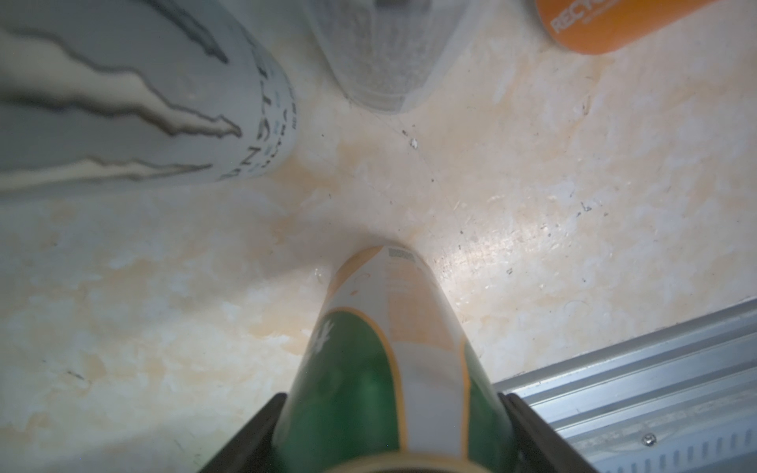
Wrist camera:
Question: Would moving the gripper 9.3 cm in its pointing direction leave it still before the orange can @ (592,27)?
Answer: no

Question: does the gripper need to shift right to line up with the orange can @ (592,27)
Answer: yes

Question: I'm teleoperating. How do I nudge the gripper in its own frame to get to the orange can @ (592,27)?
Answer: right by 8.0 cm, then up by 11.4 cm, then forward by 6.7 cm

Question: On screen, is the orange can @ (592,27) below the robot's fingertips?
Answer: no

